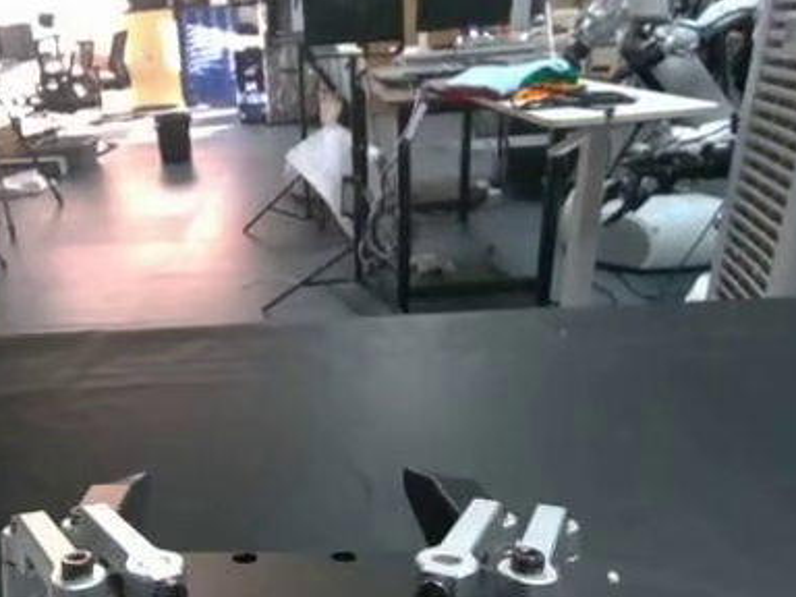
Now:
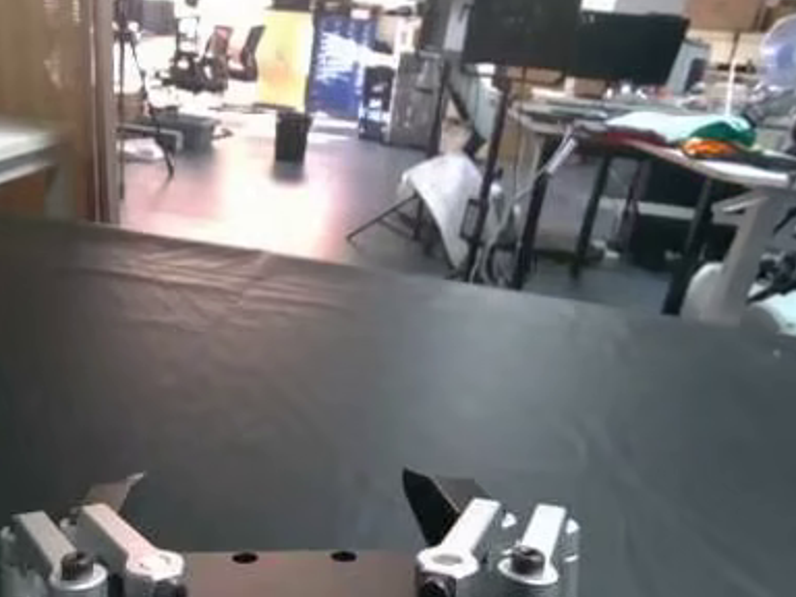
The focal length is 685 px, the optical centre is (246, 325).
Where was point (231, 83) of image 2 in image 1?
[105, 95]
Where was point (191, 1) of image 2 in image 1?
[46, 21]
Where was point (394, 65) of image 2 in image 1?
[261, 45]
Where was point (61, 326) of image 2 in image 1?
out of view
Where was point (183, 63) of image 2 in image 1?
[52, 84]
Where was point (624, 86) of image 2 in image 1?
[472, 30]
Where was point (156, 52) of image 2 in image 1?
[22, 79]
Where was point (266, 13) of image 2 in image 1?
[126, 17]
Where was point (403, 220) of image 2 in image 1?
[294, 201]
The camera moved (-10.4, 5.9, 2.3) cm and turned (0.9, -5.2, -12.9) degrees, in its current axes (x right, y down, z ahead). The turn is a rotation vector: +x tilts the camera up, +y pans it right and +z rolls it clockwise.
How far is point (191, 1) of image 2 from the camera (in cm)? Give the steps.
Same point in image 1: (46, 21)
Lens distortion: small
Without the rotation = (46, 21) rotated by (-0.9, 5.2, 12.9) degrees = (182, 10)
Disparity in x = 182 - 191 = -9 px, too small to triangulate
Estimated depth: about 588.6 cm
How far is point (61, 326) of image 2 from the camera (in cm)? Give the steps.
Same point in image 1: out of view, so can't triangulate
Estimated depth: about 48.0 cm
